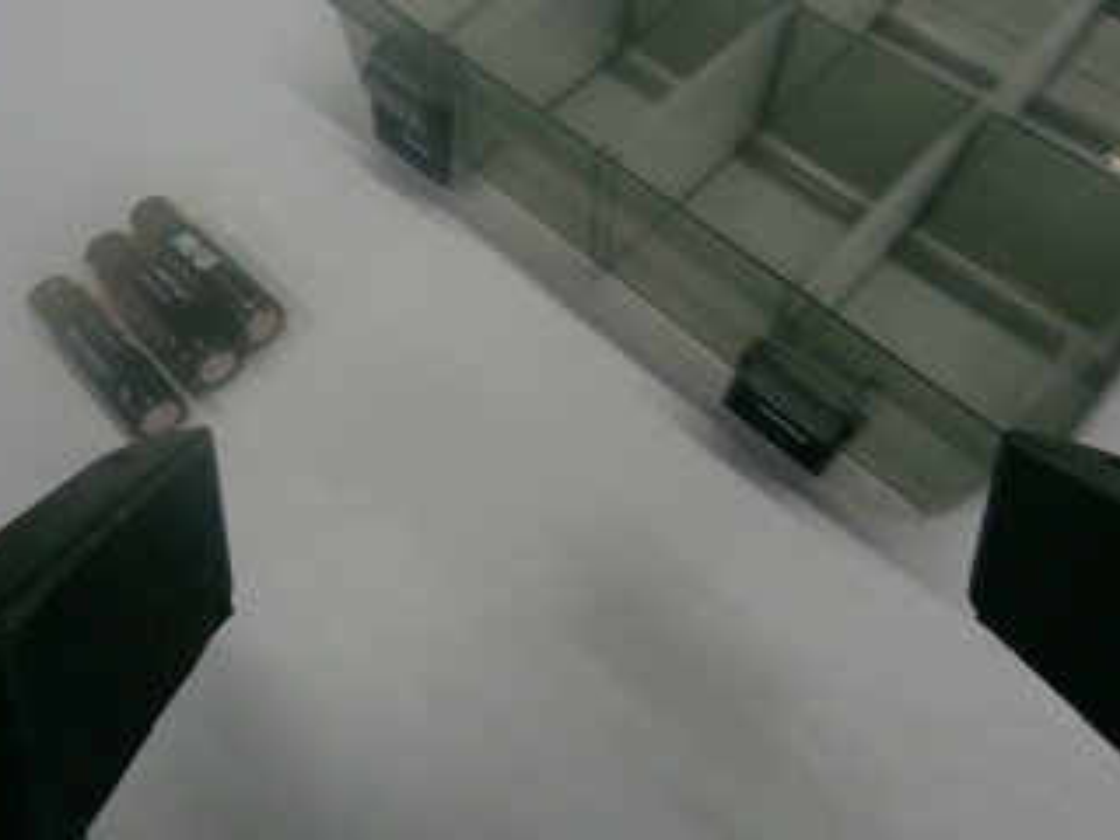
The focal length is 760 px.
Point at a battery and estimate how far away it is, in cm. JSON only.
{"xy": [120, 376], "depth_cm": 17.3}
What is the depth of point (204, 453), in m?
0.09
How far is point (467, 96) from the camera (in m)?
0.17
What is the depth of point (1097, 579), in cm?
7.6
